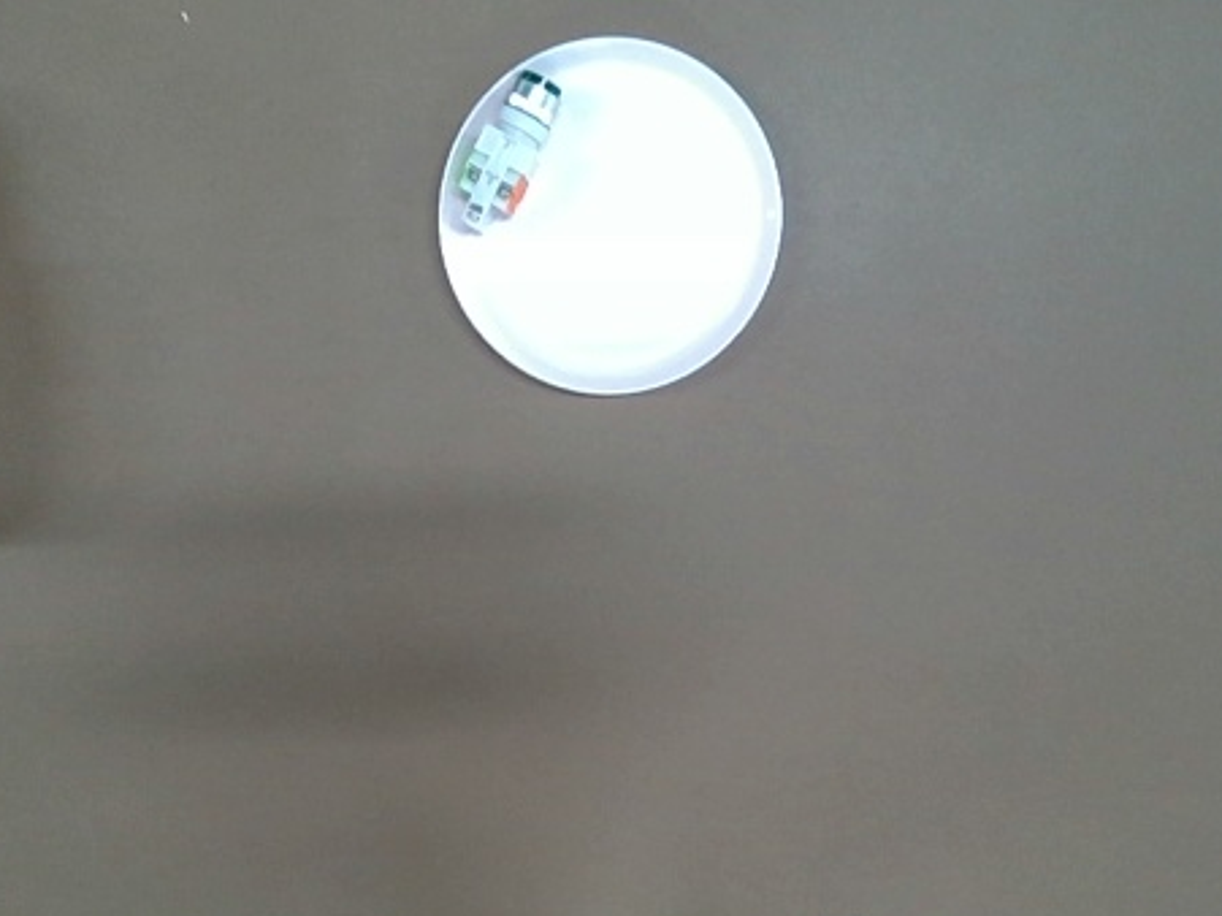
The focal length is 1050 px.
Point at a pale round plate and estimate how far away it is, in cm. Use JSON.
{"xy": [632, 261], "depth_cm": 57.8}
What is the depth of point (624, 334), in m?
0.59
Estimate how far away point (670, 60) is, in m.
0.55
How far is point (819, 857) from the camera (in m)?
0.66
